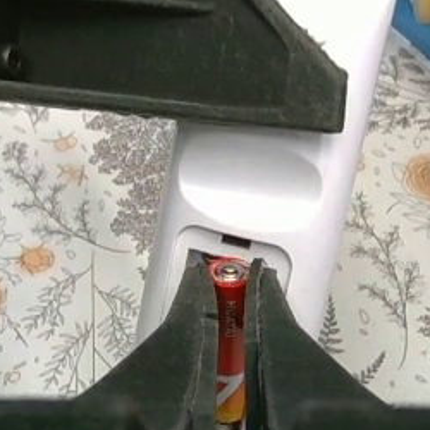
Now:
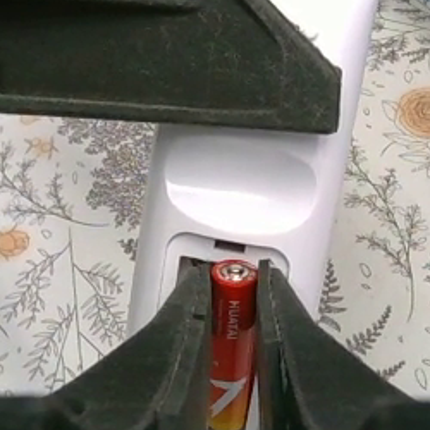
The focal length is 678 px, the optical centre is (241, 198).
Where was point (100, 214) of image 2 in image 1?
[122, 241]
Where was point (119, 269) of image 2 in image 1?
[136, 294]
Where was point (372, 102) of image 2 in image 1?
[382, 162]
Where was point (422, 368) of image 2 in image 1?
hidden
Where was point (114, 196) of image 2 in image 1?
[137, 226]
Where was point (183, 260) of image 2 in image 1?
moved
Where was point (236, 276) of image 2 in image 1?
moved
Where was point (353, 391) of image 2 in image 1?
on the gripper
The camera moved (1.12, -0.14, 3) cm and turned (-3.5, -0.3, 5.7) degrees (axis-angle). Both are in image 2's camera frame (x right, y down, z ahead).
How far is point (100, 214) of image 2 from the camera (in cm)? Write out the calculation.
Same point in image 1: (122, 241)
Lens distortion: small
Corrected for the turn = (122, 241) rotated by (3.5, 0.3, -5.7) degrees = (129, 211)
Disparity in x = 129 - 100 = 29 px
Pixels from centre = 129 - 241 = -112 px
Depth = (focal length * move right - pixels from centre * move ahead) / disparity = (678 * 1.12 - (-112) * 3) / 29 = (759.36 - (-336)) / 29 = 1095.36 / 29 = 37.8 cm
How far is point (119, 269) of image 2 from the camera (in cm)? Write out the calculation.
Same point in image 1: (136, 294)
Lens distortion: small
Corrected for the turn = (136, 294) rotated by (3.5, 0.3, -5.7) degrees = (148, 262)
Disparity in x = 148 - 119 = 29 px
Pixels from centre = 148 - 241 = -93 px
Depth = (focal length * move right - pixels from centre * move ahead) / disparity = (678 * 1.12 - (-93) * 3) / 29 = (759.36 - (-279)) / 29 = 1038.36 / 29 = 35.8 cm
